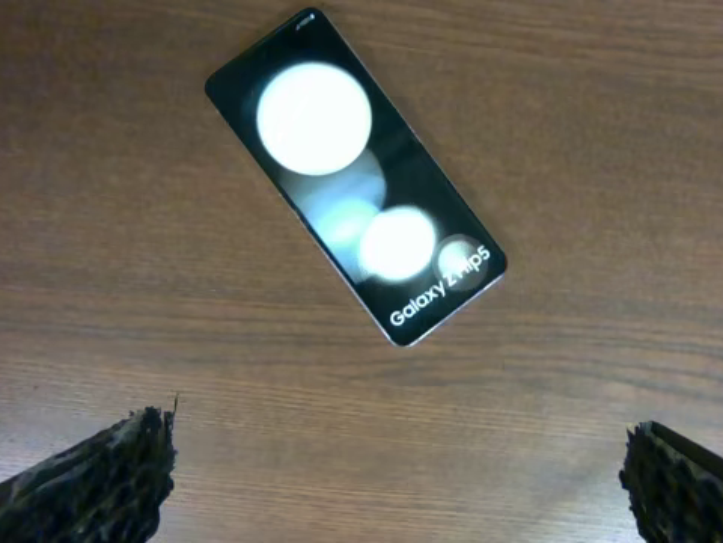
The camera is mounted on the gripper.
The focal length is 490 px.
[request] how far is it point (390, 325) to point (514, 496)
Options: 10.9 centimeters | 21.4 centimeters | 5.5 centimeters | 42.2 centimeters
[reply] 10.9 centimeters
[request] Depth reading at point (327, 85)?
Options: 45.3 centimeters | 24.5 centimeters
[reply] 24.5 centimeters
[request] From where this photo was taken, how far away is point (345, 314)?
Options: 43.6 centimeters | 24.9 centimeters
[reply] 24.9 centimeters
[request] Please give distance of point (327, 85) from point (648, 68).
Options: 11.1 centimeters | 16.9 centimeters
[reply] 16.9 centimeters
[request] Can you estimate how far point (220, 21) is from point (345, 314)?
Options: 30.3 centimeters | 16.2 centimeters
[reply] 16.2 centimeters
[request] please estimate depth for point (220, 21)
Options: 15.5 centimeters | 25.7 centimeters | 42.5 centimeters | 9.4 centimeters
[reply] 25.7 centimeters
